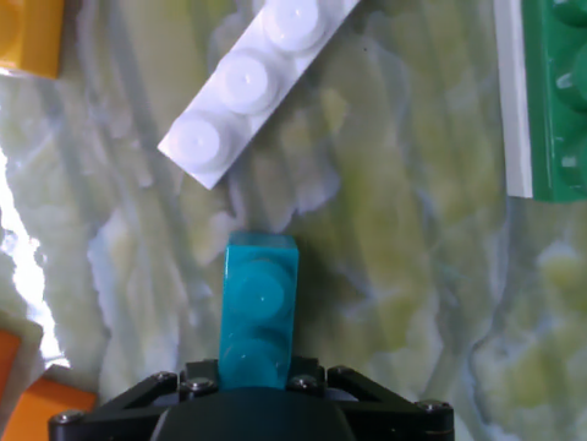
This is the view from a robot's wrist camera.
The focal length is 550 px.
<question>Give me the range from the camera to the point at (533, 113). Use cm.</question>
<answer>23.5 centimeters</answer>
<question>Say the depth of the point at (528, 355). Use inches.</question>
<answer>11.1 inches</answer>
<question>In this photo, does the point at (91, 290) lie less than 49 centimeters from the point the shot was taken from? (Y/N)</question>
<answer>Y</answer>
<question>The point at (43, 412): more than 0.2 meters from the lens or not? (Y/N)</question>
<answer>Y</answer>
